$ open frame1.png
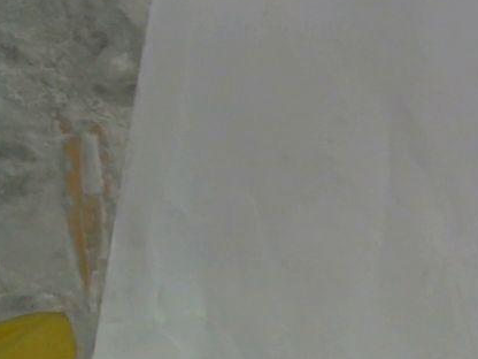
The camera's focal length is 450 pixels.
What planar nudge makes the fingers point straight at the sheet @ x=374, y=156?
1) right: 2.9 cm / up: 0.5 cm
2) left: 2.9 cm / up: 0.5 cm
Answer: 1)
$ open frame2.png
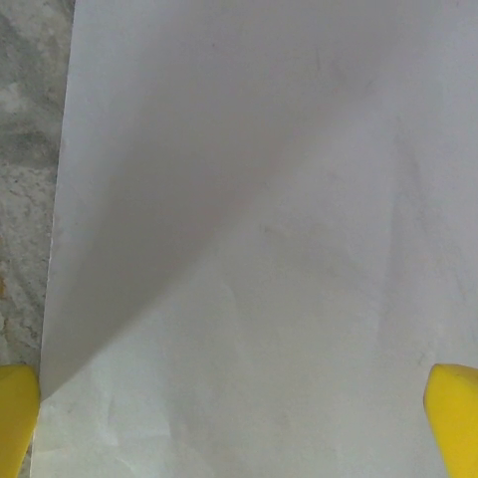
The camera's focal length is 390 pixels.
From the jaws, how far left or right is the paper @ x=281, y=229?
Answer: Right: 1.3 cm.
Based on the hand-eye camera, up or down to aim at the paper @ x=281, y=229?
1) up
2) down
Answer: 1)
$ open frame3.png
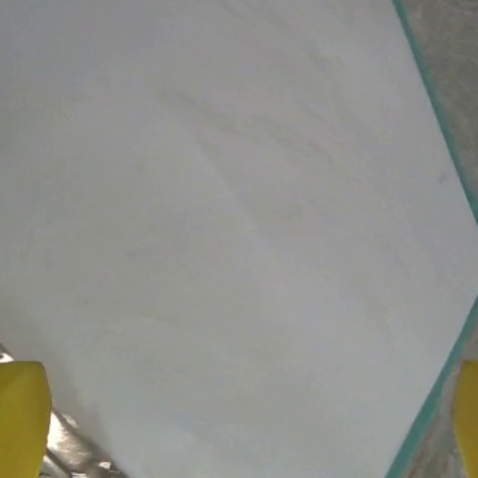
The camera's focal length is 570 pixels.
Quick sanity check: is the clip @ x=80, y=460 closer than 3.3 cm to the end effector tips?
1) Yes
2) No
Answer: 2)
